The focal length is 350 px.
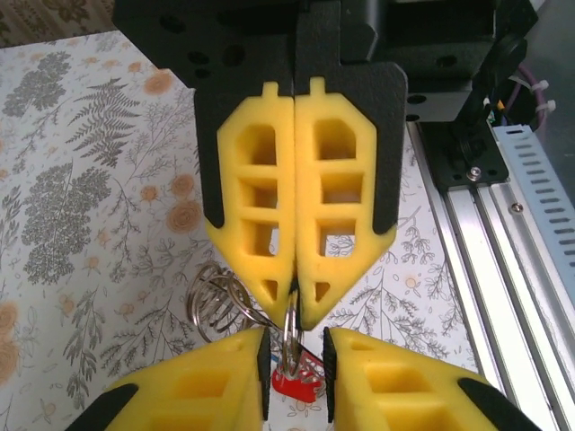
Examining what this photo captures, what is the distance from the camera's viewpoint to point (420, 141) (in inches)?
15.22

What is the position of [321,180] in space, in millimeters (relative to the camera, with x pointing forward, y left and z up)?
(90, -8, 9)

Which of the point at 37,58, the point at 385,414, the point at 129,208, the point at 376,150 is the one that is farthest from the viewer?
the point at 37,58

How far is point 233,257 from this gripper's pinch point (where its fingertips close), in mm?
29

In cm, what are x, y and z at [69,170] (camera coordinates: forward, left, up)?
(42.4, 27.0, 5.6)

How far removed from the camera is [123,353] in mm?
318

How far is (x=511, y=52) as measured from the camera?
0.273 metres

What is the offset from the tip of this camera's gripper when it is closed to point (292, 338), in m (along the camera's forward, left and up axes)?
(0.004, 0.001, 0.000)

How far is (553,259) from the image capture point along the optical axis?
31.2cm

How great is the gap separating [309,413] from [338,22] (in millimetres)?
285

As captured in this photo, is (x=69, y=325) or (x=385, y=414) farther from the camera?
(x=69, y=325)

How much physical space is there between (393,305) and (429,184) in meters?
0.134

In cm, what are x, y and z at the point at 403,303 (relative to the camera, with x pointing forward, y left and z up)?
(31.0, -10.1, -7.8)

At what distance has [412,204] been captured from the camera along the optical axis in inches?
13.88

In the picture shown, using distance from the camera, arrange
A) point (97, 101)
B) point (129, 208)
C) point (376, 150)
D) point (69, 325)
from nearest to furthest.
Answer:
point (376, 150) < point (69, 325) < point (129, 208) < point (97, 101)

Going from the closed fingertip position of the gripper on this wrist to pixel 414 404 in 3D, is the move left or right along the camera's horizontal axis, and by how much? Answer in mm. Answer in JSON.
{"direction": "right", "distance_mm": 19}

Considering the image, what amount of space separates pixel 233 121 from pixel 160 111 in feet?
1.336

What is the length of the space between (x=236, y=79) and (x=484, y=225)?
0.324 metres

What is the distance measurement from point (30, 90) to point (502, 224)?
632 millimetres

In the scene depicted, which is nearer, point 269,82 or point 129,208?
point 269,82

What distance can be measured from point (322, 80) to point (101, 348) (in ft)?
1.107

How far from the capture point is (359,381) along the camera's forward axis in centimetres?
6.5

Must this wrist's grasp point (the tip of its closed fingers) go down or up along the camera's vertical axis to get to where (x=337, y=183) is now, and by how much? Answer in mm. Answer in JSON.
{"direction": "up", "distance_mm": 43}

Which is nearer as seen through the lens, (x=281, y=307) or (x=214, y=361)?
(x=214, y=361)

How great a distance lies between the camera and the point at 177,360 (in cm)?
7.3

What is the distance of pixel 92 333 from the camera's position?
32.9 cm

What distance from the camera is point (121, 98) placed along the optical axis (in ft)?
1.544
